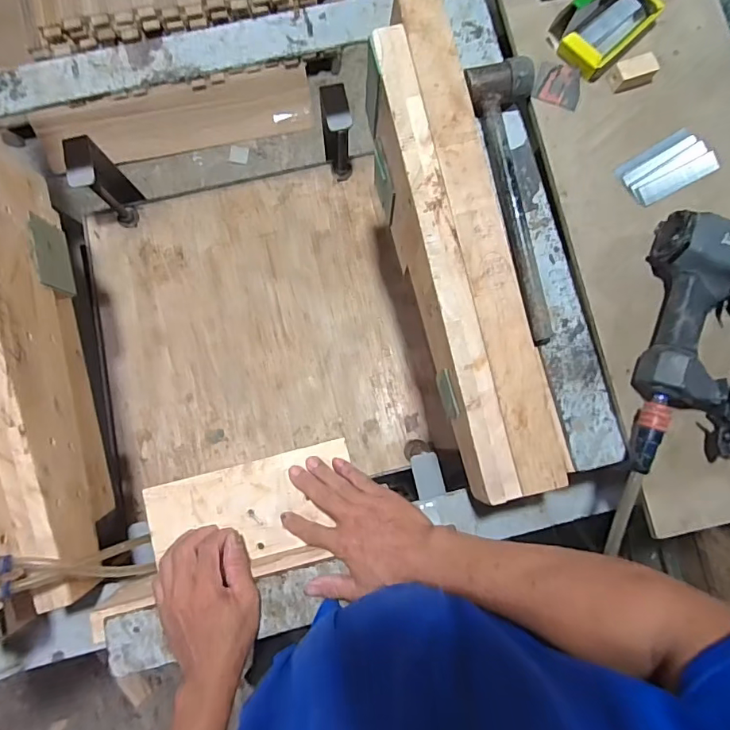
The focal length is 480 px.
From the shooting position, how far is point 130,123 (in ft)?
4.38

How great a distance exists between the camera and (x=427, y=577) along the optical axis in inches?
19.24

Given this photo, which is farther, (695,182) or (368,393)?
(368,393)

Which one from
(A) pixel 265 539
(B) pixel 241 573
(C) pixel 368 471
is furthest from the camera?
(C) pixel 368 471

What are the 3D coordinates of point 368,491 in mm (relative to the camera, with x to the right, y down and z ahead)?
(3, 143, 564)

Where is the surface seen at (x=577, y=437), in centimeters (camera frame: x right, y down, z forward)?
(24.1, 8.1, 55.9)

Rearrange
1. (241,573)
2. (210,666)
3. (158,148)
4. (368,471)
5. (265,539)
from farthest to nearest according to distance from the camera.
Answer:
(158,148)
(368,471)
(265,539)
(241,573)
(210,666)

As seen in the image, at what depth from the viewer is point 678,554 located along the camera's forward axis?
131.8 cm

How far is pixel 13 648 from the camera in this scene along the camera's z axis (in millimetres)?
636

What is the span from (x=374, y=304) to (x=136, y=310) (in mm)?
520

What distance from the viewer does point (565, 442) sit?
55.9 cm

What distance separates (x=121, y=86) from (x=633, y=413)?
0.83 m

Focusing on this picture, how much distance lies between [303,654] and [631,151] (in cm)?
65.8

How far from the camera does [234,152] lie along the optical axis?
140.8 cm

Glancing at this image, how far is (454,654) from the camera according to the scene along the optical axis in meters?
0.35

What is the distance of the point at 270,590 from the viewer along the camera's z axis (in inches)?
21.41

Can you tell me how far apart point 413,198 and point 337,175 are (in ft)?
2.04

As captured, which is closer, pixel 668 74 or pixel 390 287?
pixel 668 74

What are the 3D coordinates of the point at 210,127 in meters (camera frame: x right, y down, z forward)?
(-0.459, -0.708, 1.385)

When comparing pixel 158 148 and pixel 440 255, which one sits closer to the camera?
pixel 440 255

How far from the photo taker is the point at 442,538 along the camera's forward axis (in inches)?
19.78

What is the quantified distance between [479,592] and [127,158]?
148.5 centimetres

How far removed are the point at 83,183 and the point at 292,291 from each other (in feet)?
1.48
